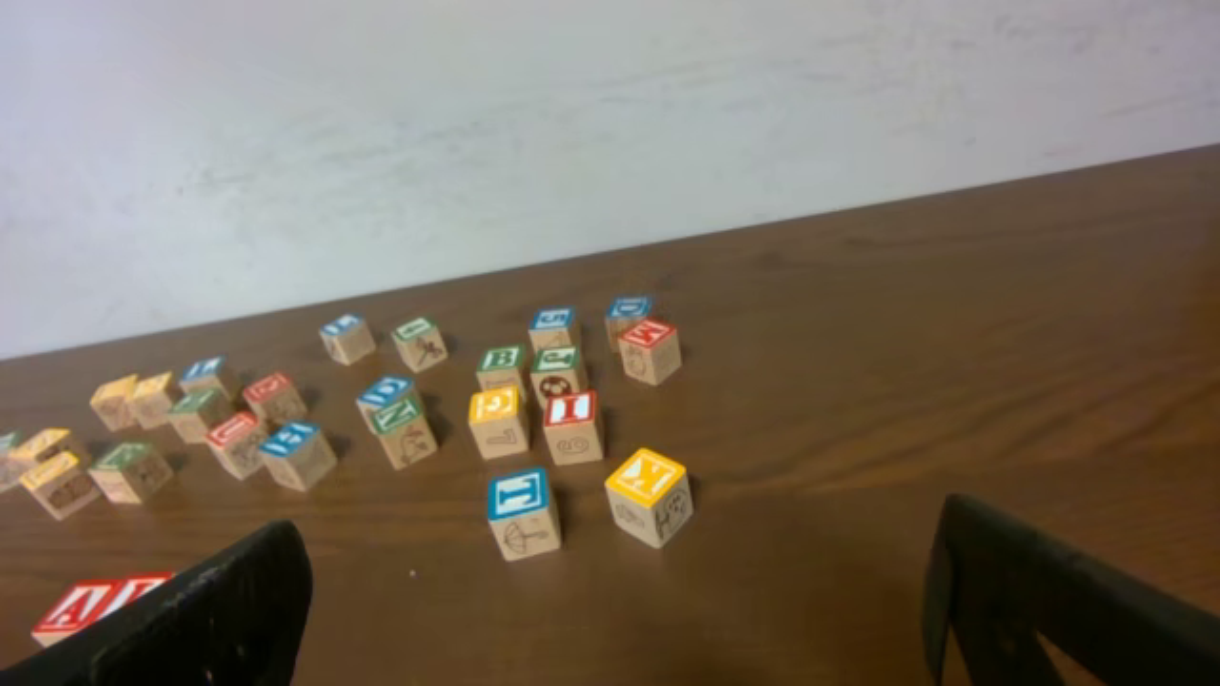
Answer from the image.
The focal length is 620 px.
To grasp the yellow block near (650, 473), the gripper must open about 2.9cm.
